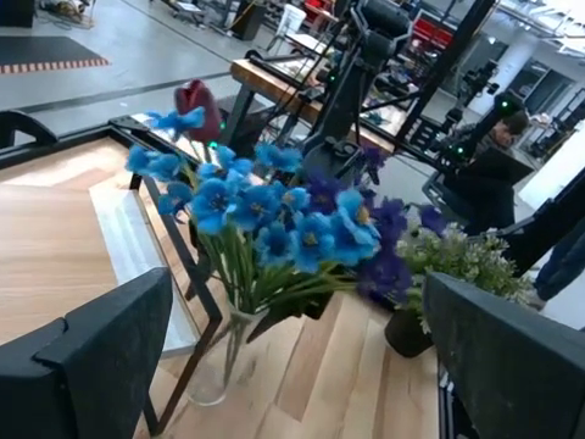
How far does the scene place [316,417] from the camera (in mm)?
473

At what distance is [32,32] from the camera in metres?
2.943

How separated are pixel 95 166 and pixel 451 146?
5.169 feet

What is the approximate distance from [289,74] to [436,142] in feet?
2.473

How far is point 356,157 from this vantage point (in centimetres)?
47.8

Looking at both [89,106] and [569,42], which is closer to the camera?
[89,106]

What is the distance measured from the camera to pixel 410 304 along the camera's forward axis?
1.825ft

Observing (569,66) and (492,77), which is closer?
(492,77)

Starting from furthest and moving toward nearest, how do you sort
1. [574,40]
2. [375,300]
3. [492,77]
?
1. [574,40]
2. [492,77]
3. [375,300]

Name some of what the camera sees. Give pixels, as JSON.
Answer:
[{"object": "blue flowers", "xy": [266, 226]}]

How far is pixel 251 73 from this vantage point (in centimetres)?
167.8

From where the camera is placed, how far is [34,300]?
265mm

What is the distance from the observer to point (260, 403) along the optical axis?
17.87 inches

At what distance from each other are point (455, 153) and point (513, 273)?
1.318 m

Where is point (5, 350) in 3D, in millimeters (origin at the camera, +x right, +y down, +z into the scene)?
(-46, 21, 59)

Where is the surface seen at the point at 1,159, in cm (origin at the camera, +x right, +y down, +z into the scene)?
(-42.1, -8.8, 54.3)

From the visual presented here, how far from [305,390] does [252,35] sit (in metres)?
5.808

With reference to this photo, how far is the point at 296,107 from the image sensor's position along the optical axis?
1.673 meters
